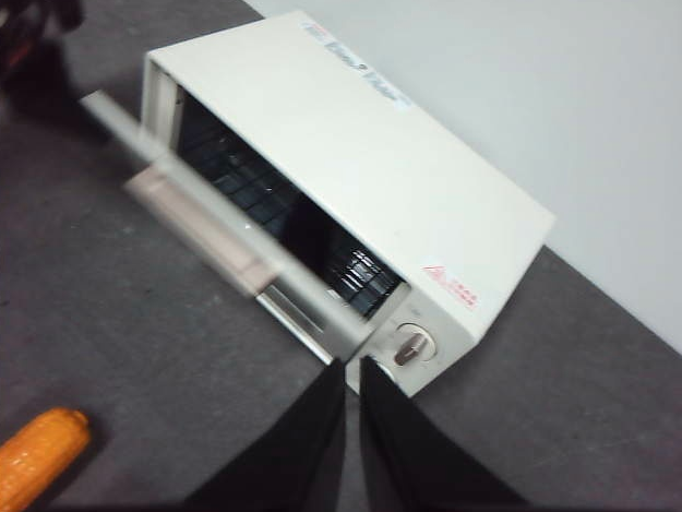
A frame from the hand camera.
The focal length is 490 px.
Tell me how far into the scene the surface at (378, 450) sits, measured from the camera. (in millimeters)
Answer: 89 millimeters
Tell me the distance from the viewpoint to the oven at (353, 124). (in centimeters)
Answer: 45.6 centimeters
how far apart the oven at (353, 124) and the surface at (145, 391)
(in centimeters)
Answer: 31.0 centimeters
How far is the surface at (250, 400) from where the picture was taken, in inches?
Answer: 19.1 inches
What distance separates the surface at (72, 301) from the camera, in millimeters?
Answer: 477 millimeters
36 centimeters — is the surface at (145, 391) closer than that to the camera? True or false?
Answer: False
